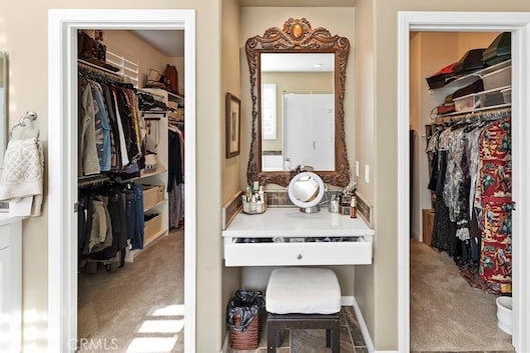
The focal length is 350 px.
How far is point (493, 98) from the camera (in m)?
2.997
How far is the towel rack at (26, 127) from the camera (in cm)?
192.5
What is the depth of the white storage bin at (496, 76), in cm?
291.2
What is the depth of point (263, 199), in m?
2.482
